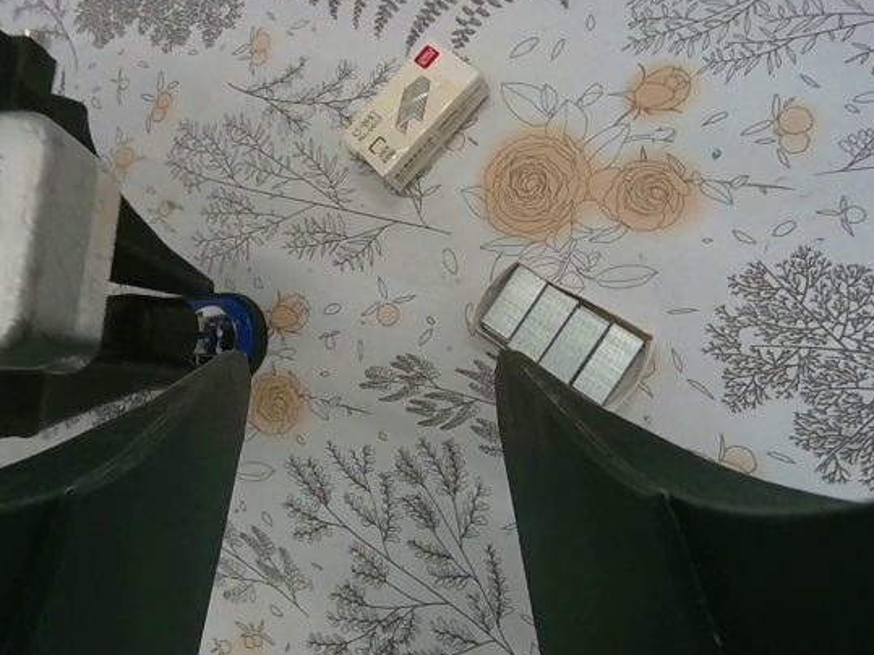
**Question:** Ignore everything else; how wide is the small white box @ <406, 125> (meters)? Leave out the unit.
**Answer:** 0.032

**Question:** Tell me how far into the scene the small white box @ <406, 125> sits, measured from the camera. (in meters) Leave out the unit.
**Answer:** 0.247

**Question:** Work out how long the small white box @ <406, 125> is. (in meters) Leave out the unit.
**Answer:** 0.052

**Question:** The red label is how far from the camera (meters)? Leave out the unit.
**Answer:** 0.250

